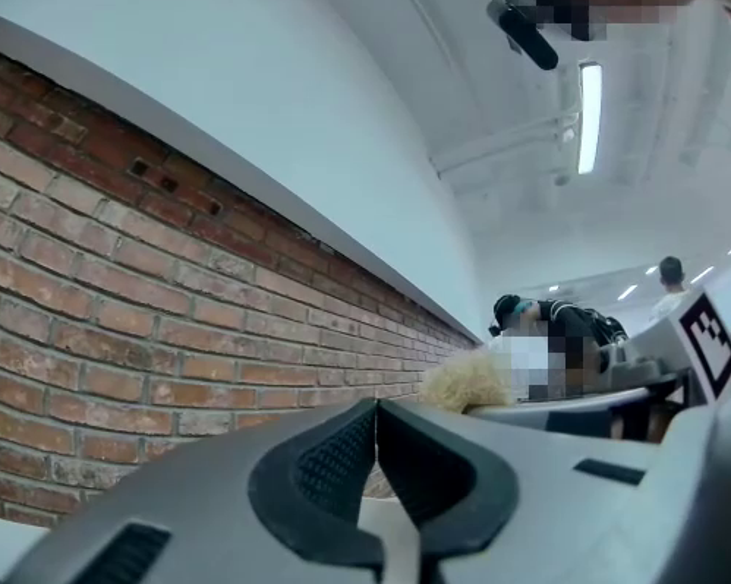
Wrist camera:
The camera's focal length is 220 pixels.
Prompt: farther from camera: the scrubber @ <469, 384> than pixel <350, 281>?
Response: no

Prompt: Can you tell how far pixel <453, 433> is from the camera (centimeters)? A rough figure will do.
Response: approx. 7 cm

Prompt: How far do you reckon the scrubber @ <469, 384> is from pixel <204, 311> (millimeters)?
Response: approx. 498 mm

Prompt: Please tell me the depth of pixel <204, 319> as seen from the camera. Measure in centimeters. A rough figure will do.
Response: approx. 41 cm

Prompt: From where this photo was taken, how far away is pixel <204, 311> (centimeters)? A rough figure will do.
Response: approx. 41 cm

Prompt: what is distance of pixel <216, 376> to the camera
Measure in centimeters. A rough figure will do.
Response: approx. 40 cm

